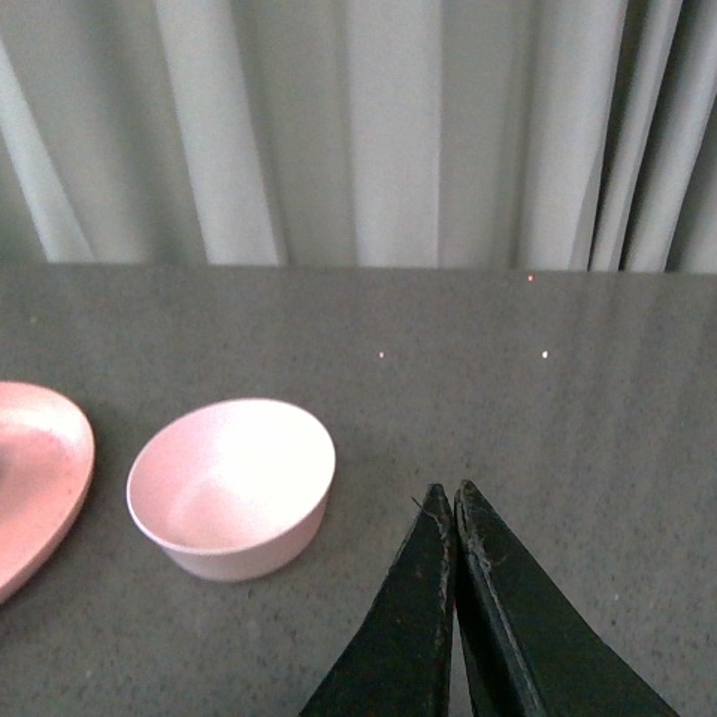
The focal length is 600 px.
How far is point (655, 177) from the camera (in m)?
0.590
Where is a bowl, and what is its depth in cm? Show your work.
Pixel: (229, 486)
Endpoints: (167, 554), (308, 413)
Span in pixels = sqrt((308 - 167)^2 + (554 - 413)^2) = 199 px
Physical span: about 12.1 cm
Distance = focal length * physical span / span in pixels = 600 * 12.1 / 199 = 36.5 cm
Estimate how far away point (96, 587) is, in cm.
33.4
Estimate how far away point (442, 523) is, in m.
0.087
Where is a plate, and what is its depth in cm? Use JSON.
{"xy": [33, 439], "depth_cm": 42.7}
